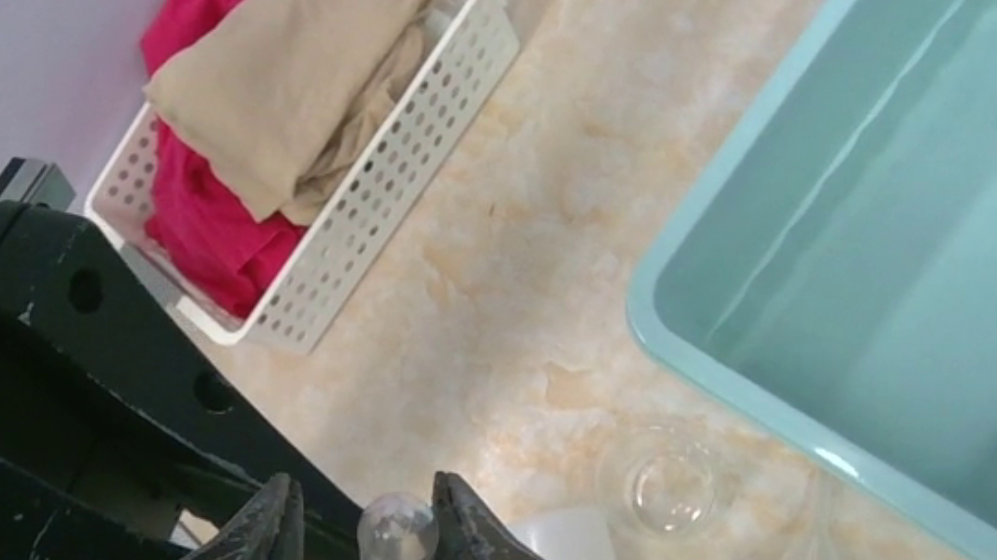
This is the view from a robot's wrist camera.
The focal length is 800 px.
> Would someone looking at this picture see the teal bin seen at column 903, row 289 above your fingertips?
Yes
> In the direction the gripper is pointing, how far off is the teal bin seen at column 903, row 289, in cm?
Roughly 22.0cm
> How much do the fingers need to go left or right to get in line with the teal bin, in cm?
Right 27.2cm
